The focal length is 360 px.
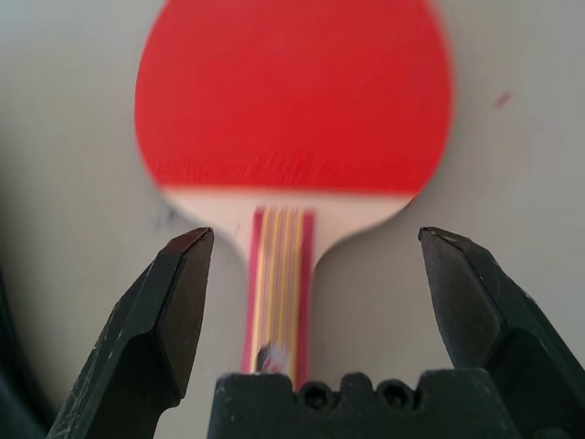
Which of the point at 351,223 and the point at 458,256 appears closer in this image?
the point at 458,256

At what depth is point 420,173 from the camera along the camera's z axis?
147mm

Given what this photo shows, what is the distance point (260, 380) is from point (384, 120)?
122 millimetres

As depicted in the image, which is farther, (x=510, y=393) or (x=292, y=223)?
(x=292, y=223)

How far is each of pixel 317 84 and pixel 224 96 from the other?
4.1 cm

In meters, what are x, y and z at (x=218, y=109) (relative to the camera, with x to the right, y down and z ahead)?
(-0.030, -0.048, 0.156)

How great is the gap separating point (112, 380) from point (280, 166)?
10.3 centimetres

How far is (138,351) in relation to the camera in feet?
0.241

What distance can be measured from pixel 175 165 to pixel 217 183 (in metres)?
0.020

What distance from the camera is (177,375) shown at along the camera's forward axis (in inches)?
3.37

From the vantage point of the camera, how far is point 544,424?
0.228 feet

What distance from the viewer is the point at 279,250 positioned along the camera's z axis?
0.447ft

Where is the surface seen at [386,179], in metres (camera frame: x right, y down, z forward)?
(0.040, -0.016, 0.147)

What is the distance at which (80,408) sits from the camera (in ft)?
0.198

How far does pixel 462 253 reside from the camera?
0.095 meters

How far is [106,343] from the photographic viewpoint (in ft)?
0.233

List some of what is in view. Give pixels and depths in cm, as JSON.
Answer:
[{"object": "paddle", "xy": [292, 101], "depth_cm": 15.4}]
